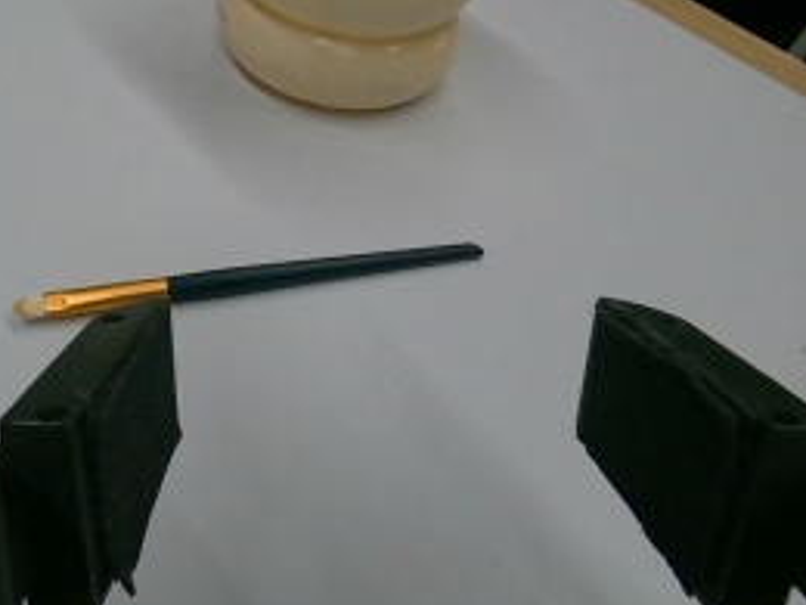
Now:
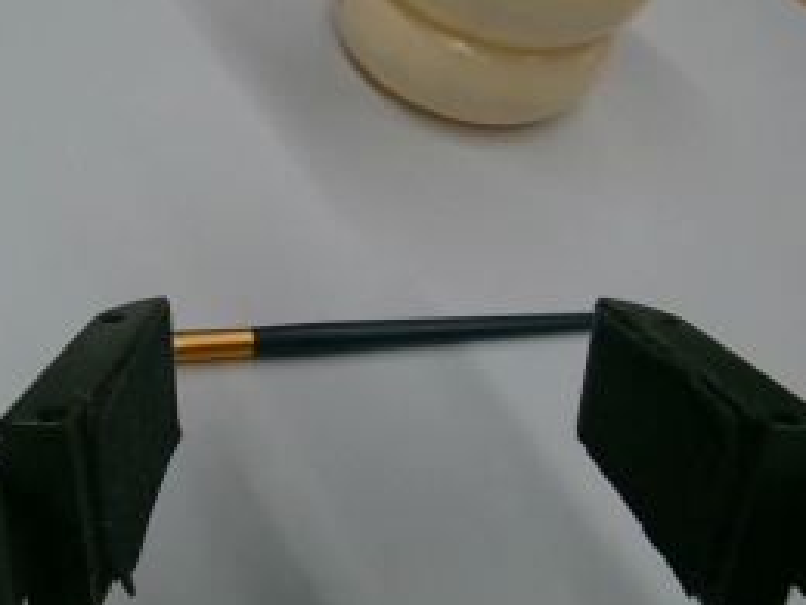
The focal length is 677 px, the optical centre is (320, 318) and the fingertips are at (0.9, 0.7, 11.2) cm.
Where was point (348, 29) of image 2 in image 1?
[233, 42]
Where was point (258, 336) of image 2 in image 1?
[172, 284]
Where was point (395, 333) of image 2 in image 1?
[296, 272]
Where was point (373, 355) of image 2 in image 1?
[277, 293]
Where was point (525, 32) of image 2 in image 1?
[376, 23]
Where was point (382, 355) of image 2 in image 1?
[285, 292]
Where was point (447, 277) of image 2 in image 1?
[340, 228]
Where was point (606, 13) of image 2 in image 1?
[445, 1]
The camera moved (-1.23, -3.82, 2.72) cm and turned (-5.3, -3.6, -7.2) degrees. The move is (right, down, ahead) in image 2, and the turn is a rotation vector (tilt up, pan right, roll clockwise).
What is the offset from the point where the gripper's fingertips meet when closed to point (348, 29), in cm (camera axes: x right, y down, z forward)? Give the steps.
Match in image 1: (233, 42)
Lens distortion: small
Corrected for the turn = (233, 42) rotated by (5.3, 3.6, 7.2) degrees = (314, -39)
Parallax in y = -39 - 29 = -68 px
Pixels from centre = -39 - 318 = -357 px
Depth = (focal length * move down - pixels from centre * move ahead) / parallax = (677 * (-3.82) - (-357) * 2.72) / (-68) = (-2586.14 - (-971.04)) / (-68) = -1615.1 / (-68) = 23.8 cm
Right of the camera = (x - centre x) * depth / focal length = (348 - 320) * 23.8 / 677 = 1.0 cm
Down from the camera = (y - centre y) * depth / focal length = (29 - 318) * 23.8 / 677 = -10.2 cm
Offset = (right, down, depth) - fingertips = (1.0, -10.2, 23.8) - (0.9, 0.7, 11.2) = (0.1, -10.9, 12.6) cm
Is that point where the fingertips would close? no
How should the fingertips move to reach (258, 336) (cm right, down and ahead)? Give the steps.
Match in image 1: (172, 284)
Lens distortion: small
Corrected for the turn = (172, 284) rotated by (5.3, 3.6, 7.2) degrees = (224, 206)
Parallax in y = 206 - 336 = -130 px
Pixels from centre = 206 - 318 = -112 px
Depth = (focal length * move down - pixels from centre * move ahead) / parallax = (677 * (-3.82) - (-112) * 2.72) / (-130) = (-2586.14 - (-304.64)) / (-130) = -2281.5 / (-130) = 17.6 cm
Right of the camera = (x - centre x) * depth / focal length = (258 - 320) * 17.6 / 677 = -1.6 cm
Down from the camera = (y - centre y) * depth / focal length = (336 - 318) * 17.6 / 677 = 0.5 cm
Offset = (right, down, depth) - fingertips = (-1.6, 0.5, 17.6) - (0.9, 0.7, 11.2) = (-2.5, -0.2, 6.4) cm
Is that point where the fingertips would close? no
